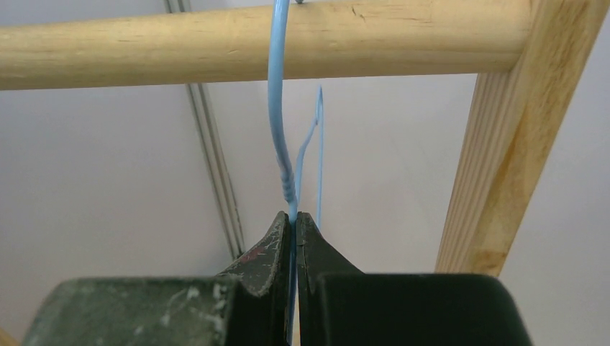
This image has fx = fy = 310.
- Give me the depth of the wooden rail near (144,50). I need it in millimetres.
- ~123 mm
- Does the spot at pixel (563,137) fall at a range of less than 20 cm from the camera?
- No
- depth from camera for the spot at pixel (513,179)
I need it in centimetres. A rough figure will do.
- ~12 cm
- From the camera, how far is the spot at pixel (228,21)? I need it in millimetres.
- ~118 mm
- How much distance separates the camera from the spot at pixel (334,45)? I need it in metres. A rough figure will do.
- ~0.11 m
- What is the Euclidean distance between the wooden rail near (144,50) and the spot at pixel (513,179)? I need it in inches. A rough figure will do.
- ~6 in
